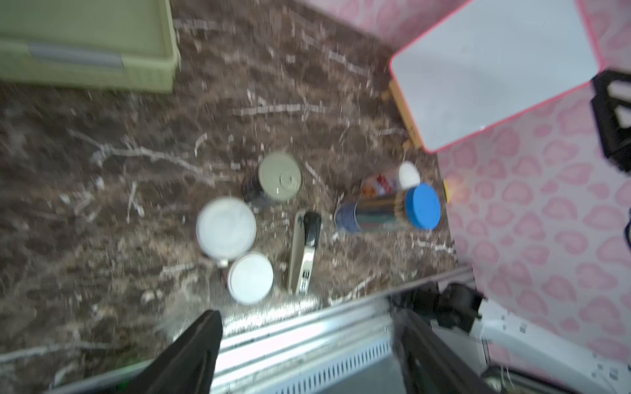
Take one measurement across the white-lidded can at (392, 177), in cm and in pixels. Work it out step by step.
Actual size ≈ 12.7 cm
Edge pixels: (360, 187), (418, 171)
Apparent size = √((418 − 360)² + (187 − 171)²) = 60 px
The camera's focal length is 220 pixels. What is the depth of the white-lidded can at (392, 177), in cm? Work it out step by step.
Distance = focal length × actual size / apparent size = 220 × 12.7 / 60 = 46.6 cm
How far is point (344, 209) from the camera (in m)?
0.477
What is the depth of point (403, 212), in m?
0.364
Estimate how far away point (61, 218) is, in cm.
28.4
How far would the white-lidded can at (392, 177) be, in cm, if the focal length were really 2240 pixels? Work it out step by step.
Distance = focal length × actual size / apparent size = 2240 × 12.7 / 60 = 474.1 cm
